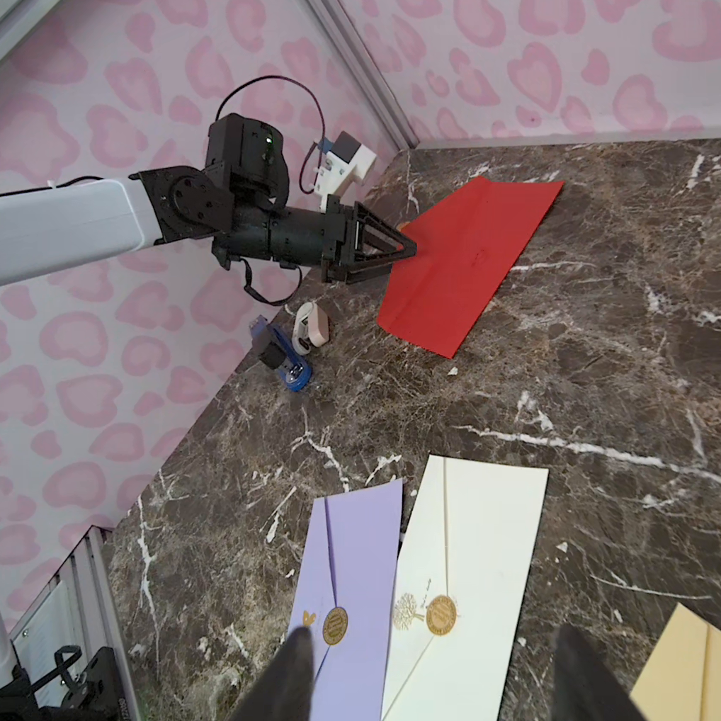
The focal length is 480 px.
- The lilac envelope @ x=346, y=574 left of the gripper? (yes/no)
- yes
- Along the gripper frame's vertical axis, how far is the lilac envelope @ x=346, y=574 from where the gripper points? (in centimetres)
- down by 22.9 cm
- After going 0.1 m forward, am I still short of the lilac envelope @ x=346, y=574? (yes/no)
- yes
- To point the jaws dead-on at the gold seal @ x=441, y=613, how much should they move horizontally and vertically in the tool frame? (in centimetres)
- right by 0.7 cm, then down by 20.5 cm
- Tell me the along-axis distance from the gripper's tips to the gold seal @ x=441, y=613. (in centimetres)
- 17.6 cm
